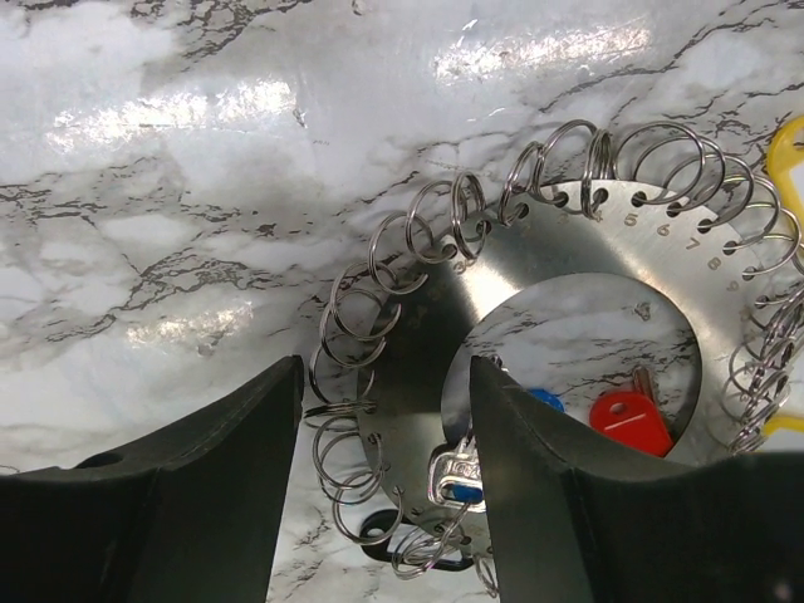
Query: To have a horizontal scan of the image reach the red tag near x=626, y=417 before the yellow tag near x=780, y=170, should it begin at the left or right edge?
Result: left
Query: Held up as a printed transparency and seen from its printed side, which side of the yellow tag near x=780, y=170 would the red tag near x=626, y=417 be on, right or left?
Result: left
Query: Suppose the photo is turned upside down. Does the red tag near x=626, y=417 end up nearer the bottom than the yellow tag near x=780, y=170?
Result: no
